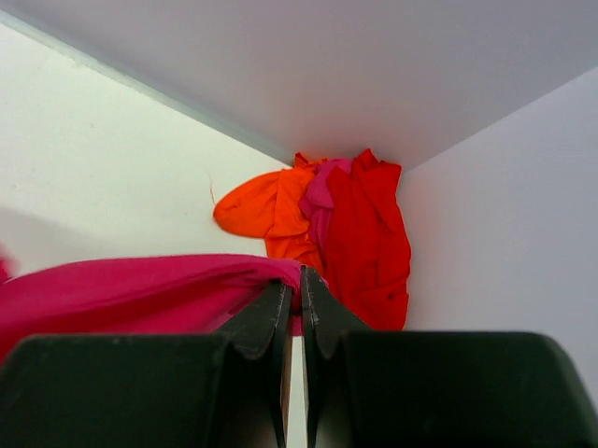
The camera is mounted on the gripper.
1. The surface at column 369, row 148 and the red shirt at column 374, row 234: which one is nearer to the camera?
The red shirt at column 374, row 234
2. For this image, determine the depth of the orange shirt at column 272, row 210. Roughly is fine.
0.62m
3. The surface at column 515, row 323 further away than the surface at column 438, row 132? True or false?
False
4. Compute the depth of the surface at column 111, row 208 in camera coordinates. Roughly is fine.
0.50m
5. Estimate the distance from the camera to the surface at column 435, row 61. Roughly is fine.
0.48m
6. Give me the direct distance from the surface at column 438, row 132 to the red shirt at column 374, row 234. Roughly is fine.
0.20m
